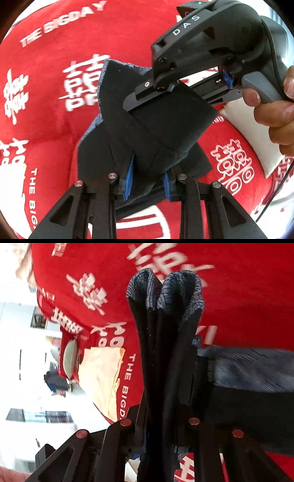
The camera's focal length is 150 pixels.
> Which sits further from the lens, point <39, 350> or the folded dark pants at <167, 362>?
point <39, 350>
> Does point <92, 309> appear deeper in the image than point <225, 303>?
Yes
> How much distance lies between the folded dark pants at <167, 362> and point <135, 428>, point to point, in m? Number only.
0.043
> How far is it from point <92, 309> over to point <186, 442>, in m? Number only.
0.623
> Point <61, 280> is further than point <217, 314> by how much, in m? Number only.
0.153
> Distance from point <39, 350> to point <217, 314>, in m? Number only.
4.381
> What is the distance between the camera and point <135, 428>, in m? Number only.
0.079
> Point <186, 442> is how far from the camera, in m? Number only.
0.070
